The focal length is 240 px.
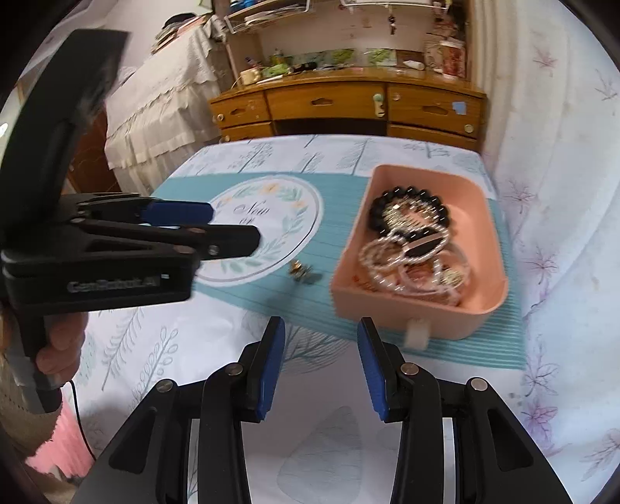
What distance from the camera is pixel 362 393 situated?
0.157 metres

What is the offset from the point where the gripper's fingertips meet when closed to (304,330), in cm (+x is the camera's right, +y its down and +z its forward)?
(-1.4, 1.7, 6.6)

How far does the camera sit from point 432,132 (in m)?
0.683

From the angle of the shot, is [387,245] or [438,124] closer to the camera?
[387,245]

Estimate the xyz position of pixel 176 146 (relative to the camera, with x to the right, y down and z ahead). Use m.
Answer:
(-0.802, -0.674, 1.028)

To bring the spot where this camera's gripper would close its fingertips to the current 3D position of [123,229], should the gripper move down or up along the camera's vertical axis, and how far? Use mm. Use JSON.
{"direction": "up", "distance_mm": 52}

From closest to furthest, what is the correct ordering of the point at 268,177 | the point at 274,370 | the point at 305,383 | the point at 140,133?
the point at 274,370 < the point at 305,383 < the point at 268,177 < the point at 140,133

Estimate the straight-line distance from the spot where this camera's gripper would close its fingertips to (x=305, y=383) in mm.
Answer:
67

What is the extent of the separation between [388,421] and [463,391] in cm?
3.0

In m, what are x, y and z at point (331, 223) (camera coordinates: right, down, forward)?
(0.014, -0.050, 0.269)

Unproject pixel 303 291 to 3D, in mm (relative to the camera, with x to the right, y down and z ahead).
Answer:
(-15, 23, 219)

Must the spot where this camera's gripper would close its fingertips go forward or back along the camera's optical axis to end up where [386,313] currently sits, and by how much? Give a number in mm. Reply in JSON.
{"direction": "forward", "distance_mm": 36}

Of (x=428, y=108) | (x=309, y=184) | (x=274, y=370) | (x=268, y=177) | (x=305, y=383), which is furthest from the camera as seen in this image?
(x=428, y=108)

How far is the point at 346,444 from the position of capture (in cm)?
13.4

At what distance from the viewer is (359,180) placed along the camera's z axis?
1.032ft

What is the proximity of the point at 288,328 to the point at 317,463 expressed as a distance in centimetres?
11.6

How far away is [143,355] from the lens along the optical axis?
19.7 centimetres

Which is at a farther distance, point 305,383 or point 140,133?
point 140,133

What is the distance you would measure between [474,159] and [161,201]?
0.457 meters

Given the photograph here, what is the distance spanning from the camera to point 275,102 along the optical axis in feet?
2.647

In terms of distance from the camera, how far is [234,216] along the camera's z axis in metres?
0.308

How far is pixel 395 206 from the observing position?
0.251 m

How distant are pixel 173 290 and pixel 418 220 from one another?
245 millimetres

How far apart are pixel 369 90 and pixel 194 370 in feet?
2.966

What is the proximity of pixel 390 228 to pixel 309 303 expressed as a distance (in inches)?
4.21

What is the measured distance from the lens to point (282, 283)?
22.8 cm

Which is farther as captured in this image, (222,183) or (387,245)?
(222,183)
